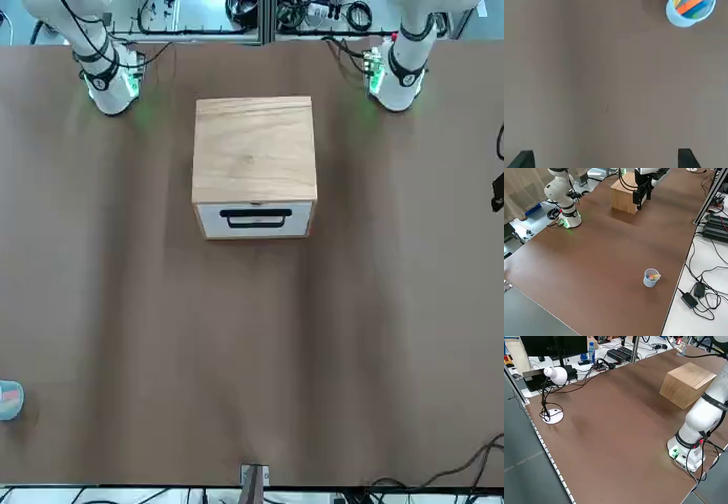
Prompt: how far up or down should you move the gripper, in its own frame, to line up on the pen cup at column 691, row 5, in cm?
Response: Up: 13.8 centimetres

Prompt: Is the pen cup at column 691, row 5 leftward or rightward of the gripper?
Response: Right

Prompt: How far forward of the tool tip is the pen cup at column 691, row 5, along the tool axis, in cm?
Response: Approximately 36.8 centimetres

